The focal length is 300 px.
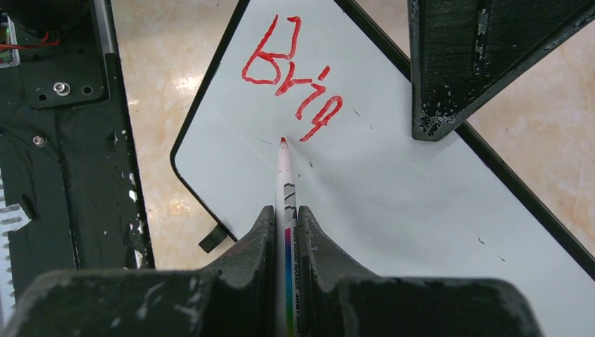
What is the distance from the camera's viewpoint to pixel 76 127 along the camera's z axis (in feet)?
0.96

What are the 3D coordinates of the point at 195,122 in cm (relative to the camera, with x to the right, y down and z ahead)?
(-7.8, -3.7, 23.1)

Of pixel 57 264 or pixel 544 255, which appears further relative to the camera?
pixel 57 264

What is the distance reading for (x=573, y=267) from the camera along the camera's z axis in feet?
0.45

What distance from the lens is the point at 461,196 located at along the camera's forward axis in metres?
0.15

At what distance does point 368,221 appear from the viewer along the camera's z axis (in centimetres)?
18.7

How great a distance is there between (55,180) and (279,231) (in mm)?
287

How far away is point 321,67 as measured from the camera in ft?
0.52

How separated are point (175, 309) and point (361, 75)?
0.14m

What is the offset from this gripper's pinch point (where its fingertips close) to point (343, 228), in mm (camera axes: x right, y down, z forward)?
(34, 18, 51)

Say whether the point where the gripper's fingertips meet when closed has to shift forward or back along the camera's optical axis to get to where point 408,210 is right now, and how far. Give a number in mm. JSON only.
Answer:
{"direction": "forward", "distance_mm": 20}

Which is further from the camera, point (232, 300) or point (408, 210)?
point (408, 210)

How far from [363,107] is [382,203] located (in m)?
0.06

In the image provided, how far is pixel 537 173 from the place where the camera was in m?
0.34

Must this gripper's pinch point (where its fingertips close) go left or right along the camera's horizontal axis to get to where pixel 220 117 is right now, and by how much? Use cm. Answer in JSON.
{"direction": "left", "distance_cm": 5.0}

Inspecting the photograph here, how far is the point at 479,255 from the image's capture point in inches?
6.25

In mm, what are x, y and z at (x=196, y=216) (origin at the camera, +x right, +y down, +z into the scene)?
(-100, 45, 299)

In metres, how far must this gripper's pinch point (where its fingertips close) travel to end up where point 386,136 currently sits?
0.06

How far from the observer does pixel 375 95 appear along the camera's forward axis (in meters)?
0.15

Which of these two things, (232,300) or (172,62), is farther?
(172,62)

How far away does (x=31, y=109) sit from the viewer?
28.9 centimetres

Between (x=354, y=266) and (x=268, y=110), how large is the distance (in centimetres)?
13.2

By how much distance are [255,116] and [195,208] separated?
0.480ft

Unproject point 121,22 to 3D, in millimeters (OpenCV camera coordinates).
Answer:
(-183, -154, 312)

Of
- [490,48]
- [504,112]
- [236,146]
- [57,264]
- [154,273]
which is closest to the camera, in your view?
[154,273]

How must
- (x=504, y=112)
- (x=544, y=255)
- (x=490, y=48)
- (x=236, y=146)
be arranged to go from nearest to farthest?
(x=490, y=48), (x=544, y=255), (x=236, y=146), (x=504, y=112)

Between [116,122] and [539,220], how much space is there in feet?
1.12
